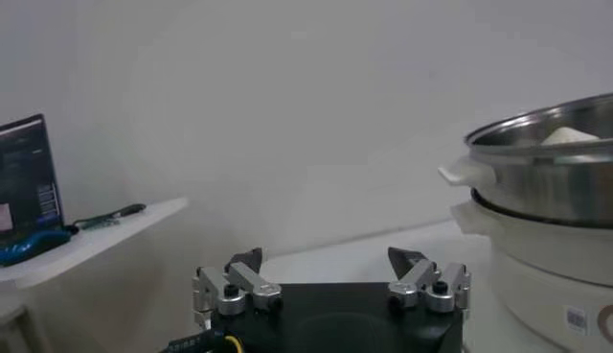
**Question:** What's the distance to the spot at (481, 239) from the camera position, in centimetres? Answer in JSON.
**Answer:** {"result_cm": 59.0}

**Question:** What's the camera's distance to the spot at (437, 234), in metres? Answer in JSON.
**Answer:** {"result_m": 0.658}

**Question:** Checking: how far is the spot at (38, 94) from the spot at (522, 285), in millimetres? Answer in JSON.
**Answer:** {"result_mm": 1078}

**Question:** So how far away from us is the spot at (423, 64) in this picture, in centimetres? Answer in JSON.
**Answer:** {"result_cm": 65.2}

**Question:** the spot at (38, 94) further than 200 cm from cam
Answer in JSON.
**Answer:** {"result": false}

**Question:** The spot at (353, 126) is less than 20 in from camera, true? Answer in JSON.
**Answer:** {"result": false}

